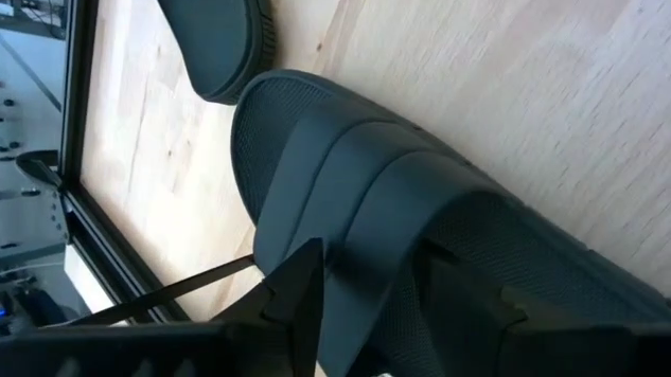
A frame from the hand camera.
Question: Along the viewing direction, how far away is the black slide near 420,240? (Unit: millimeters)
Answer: Its depth is about 101 mm.

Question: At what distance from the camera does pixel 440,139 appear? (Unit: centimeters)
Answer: Around 18.7 cm.

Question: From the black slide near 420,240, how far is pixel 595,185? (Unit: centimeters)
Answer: approx 10.8 cm

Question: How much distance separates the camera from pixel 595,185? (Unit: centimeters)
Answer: Close to 15.3 cm.

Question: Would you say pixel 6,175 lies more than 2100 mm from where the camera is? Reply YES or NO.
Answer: YES

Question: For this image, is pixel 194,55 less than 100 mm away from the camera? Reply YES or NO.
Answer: NO

